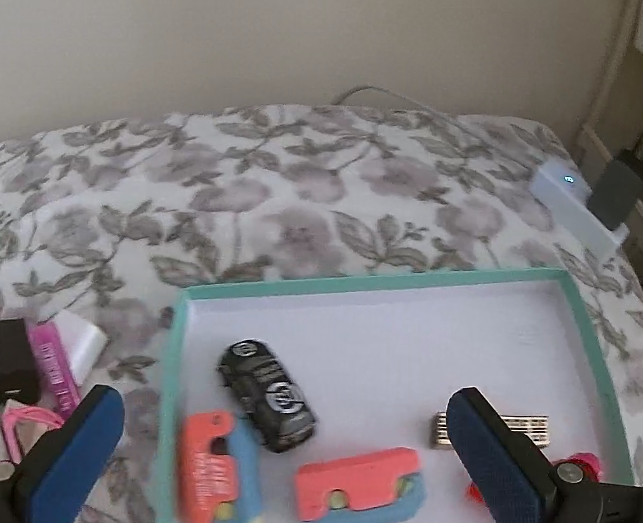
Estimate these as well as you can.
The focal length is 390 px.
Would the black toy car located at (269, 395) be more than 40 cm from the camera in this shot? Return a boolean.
false

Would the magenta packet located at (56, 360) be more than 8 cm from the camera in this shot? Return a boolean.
true

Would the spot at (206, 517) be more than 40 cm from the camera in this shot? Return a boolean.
false

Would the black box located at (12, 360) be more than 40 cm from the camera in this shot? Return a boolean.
false

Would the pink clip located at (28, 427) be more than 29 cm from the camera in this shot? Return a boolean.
false

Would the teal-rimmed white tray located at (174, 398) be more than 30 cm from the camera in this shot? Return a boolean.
false

